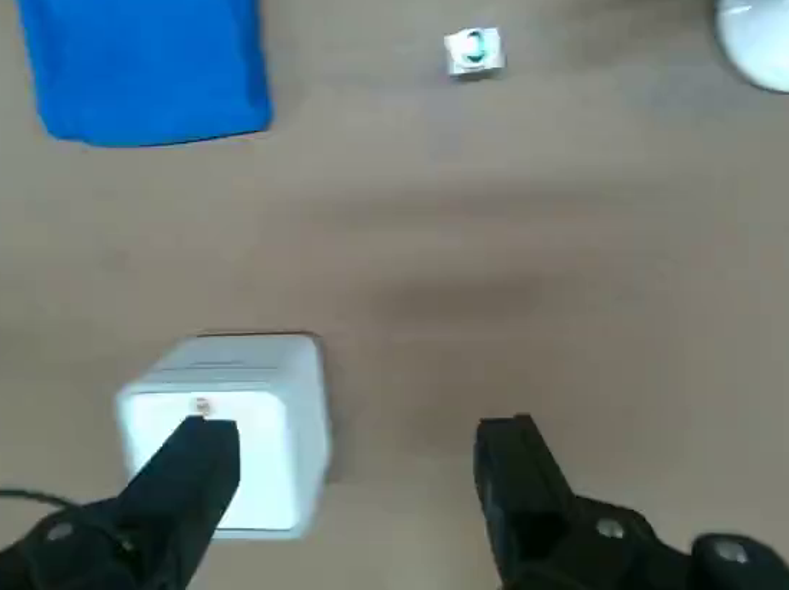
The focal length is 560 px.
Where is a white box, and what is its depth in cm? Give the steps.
Position in the image: (473, 48)
Endpoints: (472, 29), (477, 74)
Size in pixels = sqrt((477 - 472)**2 + (74 - 29)**2) = 45 px
Physical size ~ 3.3 cm
Depth = focal length * physical size / size in pixels = 560 * 3.3 / 45 = 41.1 cm
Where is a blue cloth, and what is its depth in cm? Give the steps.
Position in the image: (138, 12)
Endpoints: (26, 38), (258, 21)
Size in pixels = sqrt((258 - 26)**2 + (38 - 21)**2) = 233 px
Physical size ~ 20.8 cm
Depth = focal length * physical size / size in pixels = 560 * 20.8 / 233 = 50.0 cm
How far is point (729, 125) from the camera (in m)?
0.469
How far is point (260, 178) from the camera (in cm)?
51.8
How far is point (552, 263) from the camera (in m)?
0.513
